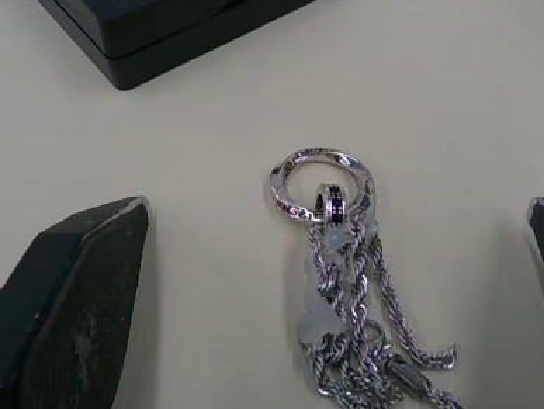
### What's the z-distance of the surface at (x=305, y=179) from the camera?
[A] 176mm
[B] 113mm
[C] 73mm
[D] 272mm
B

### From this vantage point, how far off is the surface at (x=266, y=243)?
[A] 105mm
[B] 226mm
A

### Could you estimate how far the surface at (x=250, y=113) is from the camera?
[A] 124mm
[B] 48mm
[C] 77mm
A

